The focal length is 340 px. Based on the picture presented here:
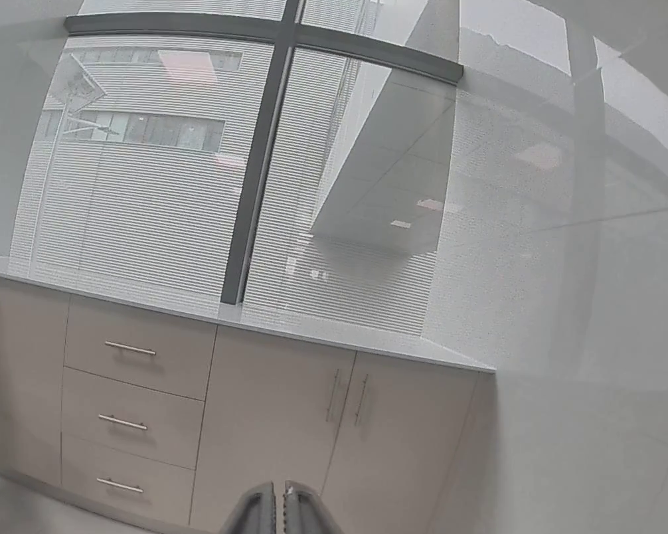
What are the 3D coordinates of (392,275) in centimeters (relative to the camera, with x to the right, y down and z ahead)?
(25.2, 3.4, 147.9)

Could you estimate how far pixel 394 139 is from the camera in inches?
59.80

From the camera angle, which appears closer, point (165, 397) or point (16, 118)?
point (165, 397)

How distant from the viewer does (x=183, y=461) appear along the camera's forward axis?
82.9 centimetres

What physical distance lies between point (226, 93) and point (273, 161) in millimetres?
406

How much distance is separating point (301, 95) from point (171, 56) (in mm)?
664

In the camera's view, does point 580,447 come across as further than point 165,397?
No

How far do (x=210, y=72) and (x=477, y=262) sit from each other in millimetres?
1390

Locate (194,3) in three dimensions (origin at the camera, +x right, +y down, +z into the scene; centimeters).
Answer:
(-66.2, -140.4, 147.4)

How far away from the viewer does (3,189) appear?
1.14 m

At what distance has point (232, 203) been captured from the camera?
1403 mm

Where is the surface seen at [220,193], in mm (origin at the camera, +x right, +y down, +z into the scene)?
(-474, -318, 1399)

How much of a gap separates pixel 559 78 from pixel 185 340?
1300 mm

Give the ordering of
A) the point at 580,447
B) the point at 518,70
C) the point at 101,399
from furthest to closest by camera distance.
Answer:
the point at 518,70 → the point at 101,399 → the point at 580,447

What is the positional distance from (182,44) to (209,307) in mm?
1315

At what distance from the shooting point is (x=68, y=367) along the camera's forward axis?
0.79 m

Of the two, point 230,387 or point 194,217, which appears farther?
point 194,217

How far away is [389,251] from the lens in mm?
1485

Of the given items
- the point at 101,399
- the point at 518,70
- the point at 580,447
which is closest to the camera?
the point at 580,447

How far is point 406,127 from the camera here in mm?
1532

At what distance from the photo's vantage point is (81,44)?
4.393ft

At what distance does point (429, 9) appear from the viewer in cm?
167.4

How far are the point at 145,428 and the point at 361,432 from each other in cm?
62.3
